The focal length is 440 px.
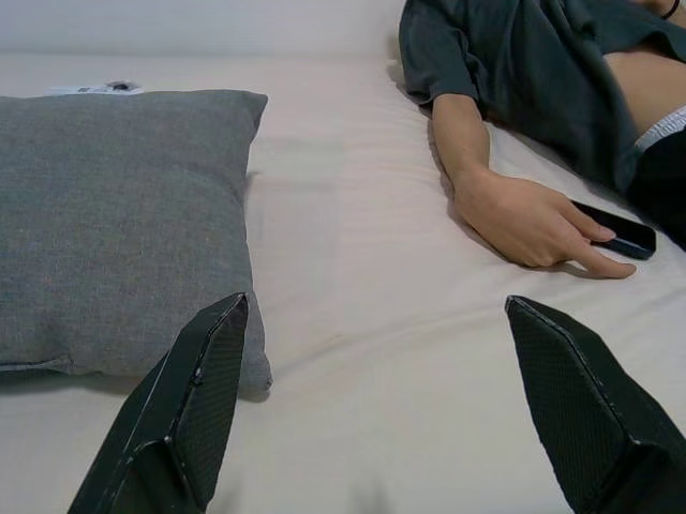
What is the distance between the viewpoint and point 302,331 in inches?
13.25

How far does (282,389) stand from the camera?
29.7cm

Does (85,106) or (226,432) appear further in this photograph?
(85,106)

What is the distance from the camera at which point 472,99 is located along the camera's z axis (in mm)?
632

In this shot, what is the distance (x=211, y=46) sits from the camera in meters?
0.864

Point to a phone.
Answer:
[635, 238]

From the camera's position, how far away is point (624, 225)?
46.5 cm

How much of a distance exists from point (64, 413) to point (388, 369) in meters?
0.211

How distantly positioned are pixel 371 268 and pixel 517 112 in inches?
14.43

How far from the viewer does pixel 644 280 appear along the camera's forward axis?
41.7 centimetres

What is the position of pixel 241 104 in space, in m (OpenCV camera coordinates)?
(-0.095, -0.135, 0.404)

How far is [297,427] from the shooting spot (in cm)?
27.7

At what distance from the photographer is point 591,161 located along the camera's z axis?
546mm

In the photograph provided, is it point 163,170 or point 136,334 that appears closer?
point 136,334

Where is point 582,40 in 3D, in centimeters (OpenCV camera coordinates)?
(30.3, -26.8, 55.6)

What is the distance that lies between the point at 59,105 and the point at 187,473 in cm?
35.2

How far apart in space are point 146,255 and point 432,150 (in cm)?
42.6

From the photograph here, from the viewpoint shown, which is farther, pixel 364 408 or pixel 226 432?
pixel 364 408
